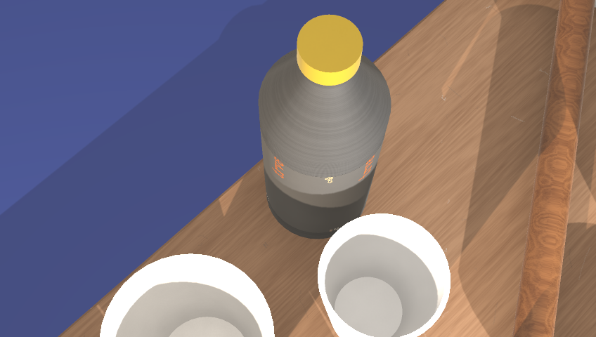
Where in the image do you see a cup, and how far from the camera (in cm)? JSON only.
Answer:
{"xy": [383, 278], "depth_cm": 52.3}

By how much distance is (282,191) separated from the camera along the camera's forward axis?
0.47 metres

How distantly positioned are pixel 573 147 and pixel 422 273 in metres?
0.15

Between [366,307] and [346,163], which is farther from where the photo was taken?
[366,307]

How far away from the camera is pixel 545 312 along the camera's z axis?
1.635ft

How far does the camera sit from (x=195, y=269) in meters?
0.45

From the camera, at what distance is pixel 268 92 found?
0.41 m

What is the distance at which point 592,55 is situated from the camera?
1.943ft

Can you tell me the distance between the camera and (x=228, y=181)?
1.26 m

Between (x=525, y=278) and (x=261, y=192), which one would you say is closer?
(x=525, y=278)

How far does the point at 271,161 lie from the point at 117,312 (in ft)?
0.38

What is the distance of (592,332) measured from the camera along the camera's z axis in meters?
0.52

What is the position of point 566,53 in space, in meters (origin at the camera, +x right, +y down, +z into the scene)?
(0.189, -0.081, 0.565)

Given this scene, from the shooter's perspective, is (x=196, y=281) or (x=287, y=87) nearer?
(x=287, y=87)

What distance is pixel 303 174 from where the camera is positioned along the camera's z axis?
1.406 feet

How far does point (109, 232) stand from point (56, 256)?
8.6cm

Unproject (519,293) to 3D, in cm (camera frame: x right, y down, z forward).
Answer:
(14.2, 8.0, 51.3)

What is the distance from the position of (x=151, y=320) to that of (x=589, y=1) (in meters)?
0.38
